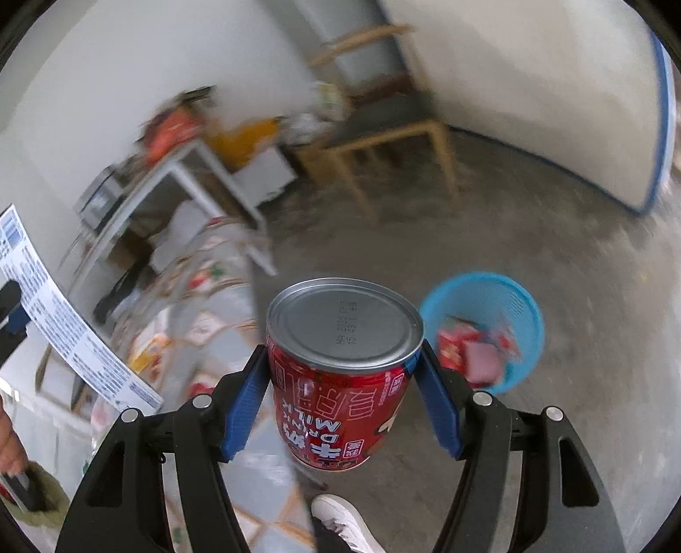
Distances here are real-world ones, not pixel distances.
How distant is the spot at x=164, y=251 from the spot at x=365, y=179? 120.0 cm
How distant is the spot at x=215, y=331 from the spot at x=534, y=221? 94.9 cm
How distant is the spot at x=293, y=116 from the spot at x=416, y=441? 215.2 cm
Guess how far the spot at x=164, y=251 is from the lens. 129.5 cm
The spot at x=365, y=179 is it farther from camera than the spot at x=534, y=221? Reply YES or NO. YES
